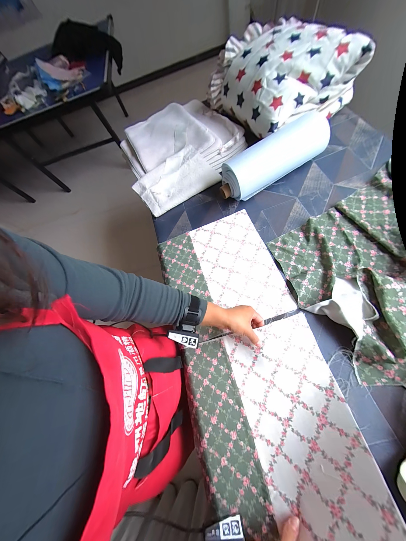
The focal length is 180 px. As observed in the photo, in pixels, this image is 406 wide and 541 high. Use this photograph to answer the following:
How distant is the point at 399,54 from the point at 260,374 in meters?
1.29

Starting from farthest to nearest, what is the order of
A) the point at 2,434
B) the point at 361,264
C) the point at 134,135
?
1. the point at 134,135
2. the point at 361,264
3. the point at 2,434

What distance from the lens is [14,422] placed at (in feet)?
0.42

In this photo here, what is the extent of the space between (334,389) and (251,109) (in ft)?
2.91

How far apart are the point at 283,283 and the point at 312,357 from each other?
0.19 meters

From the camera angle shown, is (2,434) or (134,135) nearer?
(2,434)

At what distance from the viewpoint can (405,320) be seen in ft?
1.27

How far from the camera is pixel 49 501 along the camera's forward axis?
13.3 cm

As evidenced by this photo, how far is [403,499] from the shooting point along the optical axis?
0.32 m

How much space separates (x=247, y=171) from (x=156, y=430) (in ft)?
2.33

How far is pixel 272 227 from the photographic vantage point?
587 millimetres

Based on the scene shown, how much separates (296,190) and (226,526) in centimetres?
82.8

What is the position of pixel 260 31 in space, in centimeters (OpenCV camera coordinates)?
(21.8, -91.3, 68.8)

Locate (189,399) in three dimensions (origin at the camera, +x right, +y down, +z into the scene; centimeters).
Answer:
(-3.6, 33.1, 46.3)

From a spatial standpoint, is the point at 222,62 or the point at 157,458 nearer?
the point at 157,458

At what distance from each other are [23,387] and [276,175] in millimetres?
733

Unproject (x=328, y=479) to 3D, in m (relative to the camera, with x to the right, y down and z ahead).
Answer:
(0.226, 0.375, 0.322)

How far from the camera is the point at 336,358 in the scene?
42.3 centimetres

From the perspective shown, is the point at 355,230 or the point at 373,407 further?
the point at 355,230

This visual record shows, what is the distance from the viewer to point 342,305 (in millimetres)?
426

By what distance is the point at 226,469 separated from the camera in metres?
0.39

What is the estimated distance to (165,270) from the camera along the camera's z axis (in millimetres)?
615

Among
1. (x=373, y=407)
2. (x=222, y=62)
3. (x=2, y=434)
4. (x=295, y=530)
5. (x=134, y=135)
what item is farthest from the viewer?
(x=134, y=135)
